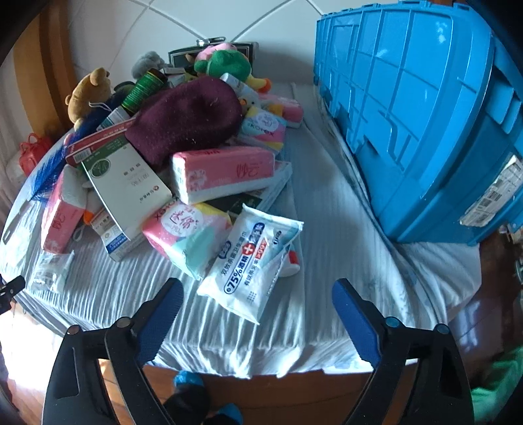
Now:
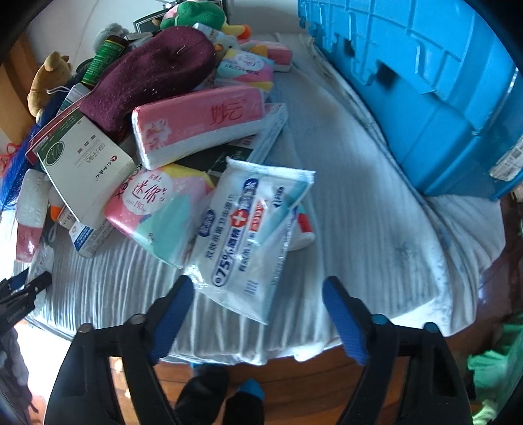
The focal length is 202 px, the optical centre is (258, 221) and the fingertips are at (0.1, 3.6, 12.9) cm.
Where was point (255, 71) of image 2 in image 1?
[271, 132]
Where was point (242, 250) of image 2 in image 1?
[248, 271]
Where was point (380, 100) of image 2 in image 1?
[369, 162]
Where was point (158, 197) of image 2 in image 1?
[192, 225]
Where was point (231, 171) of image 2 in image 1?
[245, 215]
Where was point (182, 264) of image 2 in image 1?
[202, 277]
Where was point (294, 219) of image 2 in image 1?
[286, 253]
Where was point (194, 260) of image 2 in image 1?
[211, 274]
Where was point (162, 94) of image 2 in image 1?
[200, 145]
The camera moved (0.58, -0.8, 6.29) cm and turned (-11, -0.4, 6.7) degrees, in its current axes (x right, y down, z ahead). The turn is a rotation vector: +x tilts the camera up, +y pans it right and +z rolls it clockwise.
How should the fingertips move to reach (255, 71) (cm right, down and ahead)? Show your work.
Same point in image 1: (271, 132)
Lens distortion: too large to triangulate
Depth ≈ 20.7 cm
Right of the camera ≈ -0.4 cm
Down from the camera ≈ -19.4 cm
From the fingertips = (right, down, depth) - fingertips = (-0.4, -19.4, 20.7) - (0.1, 3.6, 12.9) = (-0.5, -23.0, 7.8) cm
Would the fingertips close on that exact spot? no
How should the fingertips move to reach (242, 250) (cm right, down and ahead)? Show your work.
Same point in image 1: (248, 271)
Lens distortion: small
Without the rotation = (248, 271) rotated by (11, 0.4, -6.7) degrees = (253, 232)
Shift in y = 232 - 250 = -18 px
Pixels from centre = 232 - 221 = 11 px
Depth = (focal length * move down - pixels from centre * move ahead) / shift = (202 * (-0.8) - 11 * 6.29) / (-18) = (-161.6 - 69.19) / (-18) = -230.79 / (-18) = 12.8 cm
Right of the camera = (x - centre x) * depth / focal length = (242 - 258) * 12.8 / 202 = -1.0 cm
Down from the camera = (y - centre y) * depth / focal length = (250 - 221) * 12.8 / 202 = 1.8 cm
From the fingertips = (right, down, depth) - fingertips = (-1.0, 1.8, 12.8) - (0.1, 3.6, 12.9) = (-1.1, -1.8, -0.1) cm
Would the fingertips close on that exact spot? maybe
